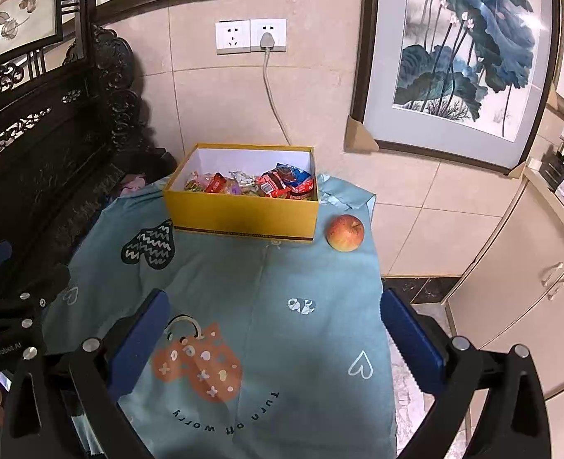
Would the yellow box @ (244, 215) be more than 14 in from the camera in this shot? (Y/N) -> Y.
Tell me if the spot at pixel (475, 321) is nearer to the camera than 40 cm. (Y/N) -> N.
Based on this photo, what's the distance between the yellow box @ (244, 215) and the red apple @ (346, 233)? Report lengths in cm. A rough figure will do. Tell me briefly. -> The red apple @ (346, 233) lies at a distance from the yellow box @ (244, 215) of about 21 cm.
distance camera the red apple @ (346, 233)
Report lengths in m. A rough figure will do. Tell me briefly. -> The depth of the red apple @ (346, 233) is 0.51 m.
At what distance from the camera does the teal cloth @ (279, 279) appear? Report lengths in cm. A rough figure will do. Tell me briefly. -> The teal cloth @ (279, 279) lies at roughly 50 cm from the camera.
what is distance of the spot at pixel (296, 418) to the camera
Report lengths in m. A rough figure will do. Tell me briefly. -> Seen from the camera, the spot at pixel (296, 418) lies at a depth of 0.30 m.
